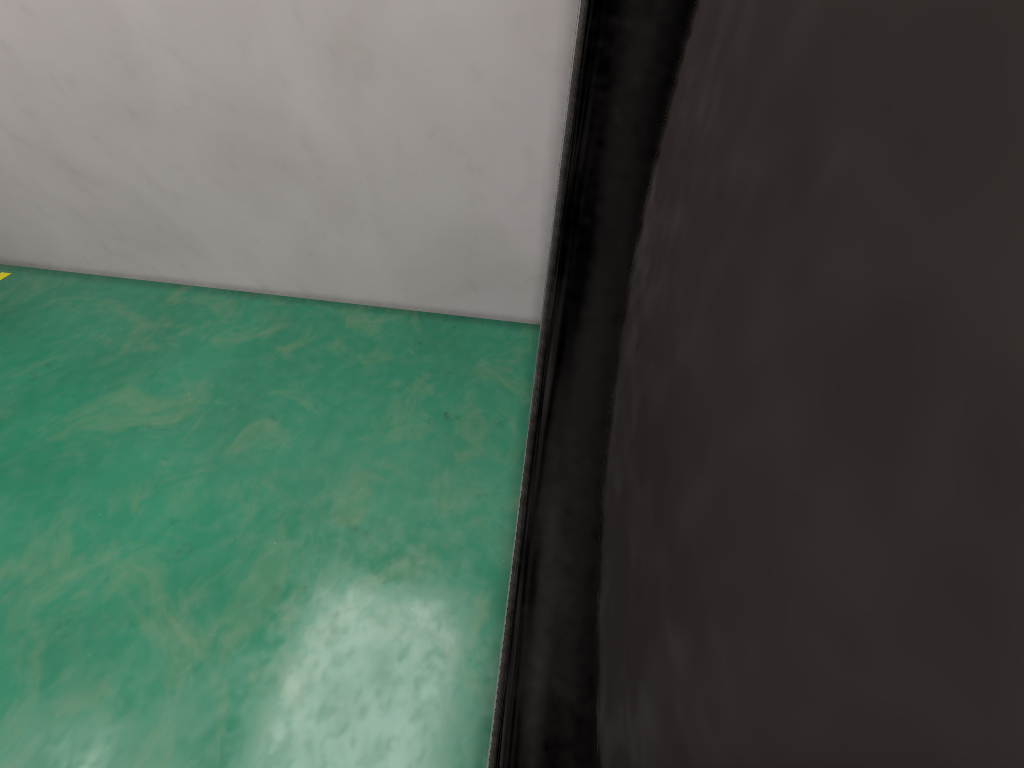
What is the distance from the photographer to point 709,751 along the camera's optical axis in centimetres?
17.9

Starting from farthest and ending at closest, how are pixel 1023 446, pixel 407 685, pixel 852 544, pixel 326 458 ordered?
pixel 326 458 → pixel 407 685 → pixel 852 544 → pixel 1023 446

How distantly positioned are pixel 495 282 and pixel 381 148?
0.483m

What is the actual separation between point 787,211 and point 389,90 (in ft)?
3.368

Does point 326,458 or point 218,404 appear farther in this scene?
point 218,404

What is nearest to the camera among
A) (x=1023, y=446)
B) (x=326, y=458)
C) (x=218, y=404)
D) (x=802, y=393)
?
(x=1023, y=446)

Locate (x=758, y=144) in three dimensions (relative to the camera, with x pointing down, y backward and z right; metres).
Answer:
(-0.128, -0.201, 0.132)

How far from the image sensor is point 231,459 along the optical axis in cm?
100.0

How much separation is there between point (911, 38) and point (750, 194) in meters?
0.086

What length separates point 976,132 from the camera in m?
0.096

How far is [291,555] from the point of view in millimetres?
856

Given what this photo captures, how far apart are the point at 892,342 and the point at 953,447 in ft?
0.112

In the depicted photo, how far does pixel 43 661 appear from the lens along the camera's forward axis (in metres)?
0.722

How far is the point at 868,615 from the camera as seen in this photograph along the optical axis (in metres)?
0.109

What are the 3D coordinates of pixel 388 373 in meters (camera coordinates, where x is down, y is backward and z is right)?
(-0.034, -1.207, -0.395)

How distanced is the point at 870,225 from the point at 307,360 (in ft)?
4.451

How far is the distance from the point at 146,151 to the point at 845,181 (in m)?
1.601

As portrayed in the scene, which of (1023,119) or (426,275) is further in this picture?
(426,275)

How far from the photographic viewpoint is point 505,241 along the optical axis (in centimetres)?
114.2

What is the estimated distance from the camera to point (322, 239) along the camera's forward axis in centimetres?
121.9

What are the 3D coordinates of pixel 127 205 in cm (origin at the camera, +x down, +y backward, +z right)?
(-57.5, -121.5, -123.9)

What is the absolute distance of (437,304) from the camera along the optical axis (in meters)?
1.366

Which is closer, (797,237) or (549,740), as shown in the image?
(549,740)
